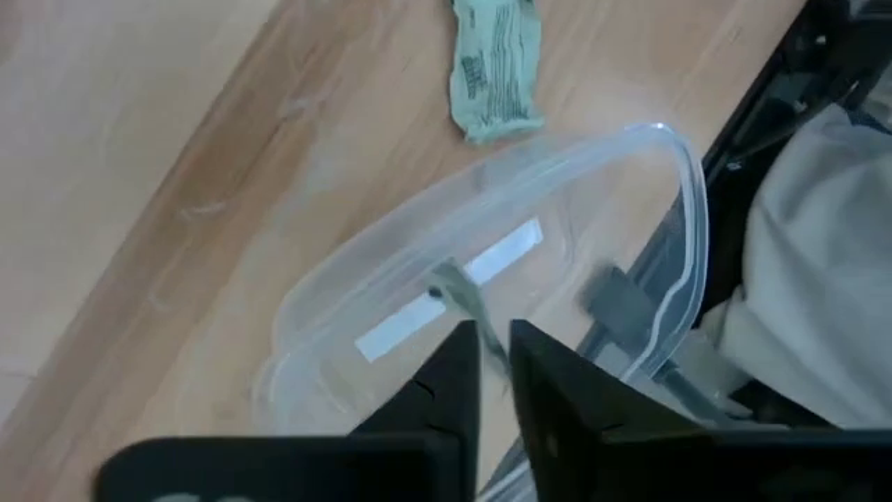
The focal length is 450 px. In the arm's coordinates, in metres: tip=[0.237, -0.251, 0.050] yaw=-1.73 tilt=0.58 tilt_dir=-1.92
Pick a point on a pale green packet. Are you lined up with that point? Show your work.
Pale green packet: at (457, 296)
Going straight down, the gripper lands at: (401, 261)
Gap right in the image: about 0.021 m
Gap up in the image: about -0.020 m
Image right, in the arm's axes = (cos(yaw), sin(yaw)) = (cos(-1.73), sin(-1.73)) = (-0.159, -0.987)
Image up, in the arm's axes = (-sin(yaw), cos(yaw)) = (0.987, -0.159)
Move = gap right * image right + gap up * image up = 0.021 * (-0.159, -0.987) + (-0.020) * (0.987, -0.159) = (-0.023, -0.018) m
Goal = tip + move = (0.237, -0.251) + (-0.023, -0.018) = (0.214, -0.269) m
Distance to move = sqrt((-0.023)^2 + (-0.018)^2) = 0.029 m
Lined up (within 0.02 m)? 0.029 >= 0.02, so no
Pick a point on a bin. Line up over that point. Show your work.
Bin: at (612, 181)
Going straight down, the gripper lands at: (401, 261)
Gap right in the image: about 0.099 m
Gap up in the image: about 0.010 m
Image right, in the arm's axes = (cos(yaw), sin(yaw)) = (cos(-1.73), sin(-1.73)) = (-0.159, -0.987)
Image up, in the arm's axes = (-sin(yaw), cos(yaw)) = (0.987, -0.159)
Move = gap right * image right + gap up * image up = 0.099 * (-0.159, -0.987) + 0.010 * (0.987, -0.159) = (-0.006, -0.099) m
Goal = tip + move = (0.237, -0.251) + (-0.006, -0.099) = (0.231, -0.350) m
Distance to move = sqrt((-0.006)^2 + (-0.099)^2) = 0.099 m
Lined up before the move (within 0.02 m)? 0.099 >= 0.02, so no
